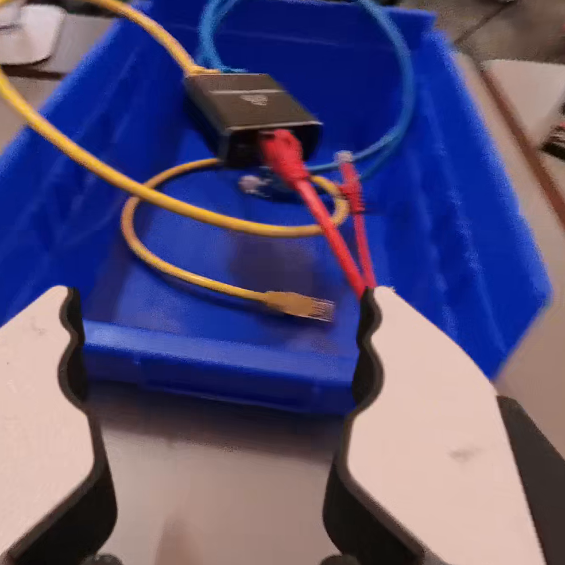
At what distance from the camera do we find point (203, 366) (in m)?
0.189

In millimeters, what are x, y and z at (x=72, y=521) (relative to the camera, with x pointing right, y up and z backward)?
(-31, -35, -62)

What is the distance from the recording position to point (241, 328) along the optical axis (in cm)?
26.7

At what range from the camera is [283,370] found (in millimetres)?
191

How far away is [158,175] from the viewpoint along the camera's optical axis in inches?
14.11

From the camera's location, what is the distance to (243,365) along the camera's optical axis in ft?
0.622

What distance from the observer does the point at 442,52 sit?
1.055ft

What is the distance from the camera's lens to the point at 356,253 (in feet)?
1.082

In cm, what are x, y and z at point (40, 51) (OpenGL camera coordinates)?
(-26.1, 24.3, -47.9)

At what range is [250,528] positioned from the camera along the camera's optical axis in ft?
0.633

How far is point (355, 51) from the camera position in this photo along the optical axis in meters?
0.377
